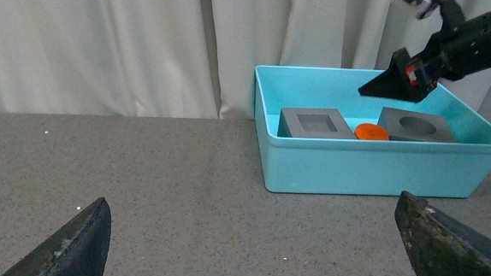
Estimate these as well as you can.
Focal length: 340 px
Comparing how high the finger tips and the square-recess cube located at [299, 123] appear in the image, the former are lower.
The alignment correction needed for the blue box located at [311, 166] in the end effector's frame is 0.12m right and 0.18m down.
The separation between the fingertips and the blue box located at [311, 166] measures 0.37m.
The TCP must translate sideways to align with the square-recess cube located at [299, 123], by 0.11m right.
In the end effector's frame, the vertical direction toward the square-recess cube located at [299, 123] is down.
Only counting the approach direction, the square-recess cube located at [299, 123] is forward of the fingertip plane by 0.36m.
